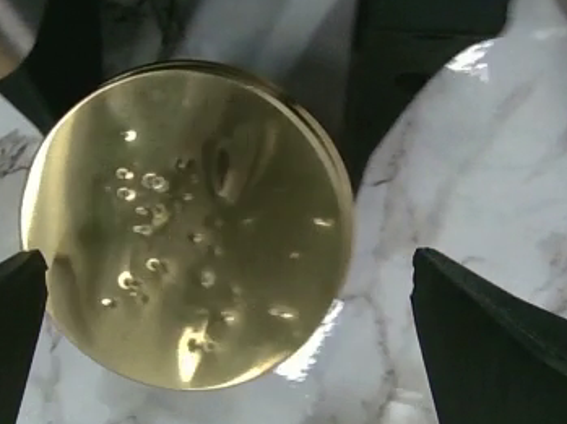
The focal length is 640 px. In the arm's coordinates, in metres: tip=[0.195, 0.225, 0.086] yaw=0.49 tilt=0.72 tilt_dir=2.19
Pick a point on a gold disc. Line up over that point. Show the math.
Gold disc: pixel (187, 216)
Where the gripper would land: (229, 260)
Gap right in the picture ≈ -0.010 m
Gap up in the picture ≈ 0.011 m
Picture right, in the arm's axes = (cos(yaw), sin(yaw)) = (cos(0.49), sin(0.49)) = (0.882, 0.471)
Picture up, in the arm's axes = (-sin(yaw), cos(yaw)) = (-0.471, 0.882)
Move = gap right * picture right + gap up * picture up = -0.010 * (0.882, 0.471) + 0.011 * (-0.471, 0.882) = (-0.014, 0.005) m
New position = tip + move = (0.195, 0.225) + (-0.014, 0.005) = (0.181, 0.230) m
Length of the move = sqrt((-0.014)^2 + 0.005^2) = 0.015 m
Already lined up (within 0.02 m)? 0.015 < 0.02, so yes
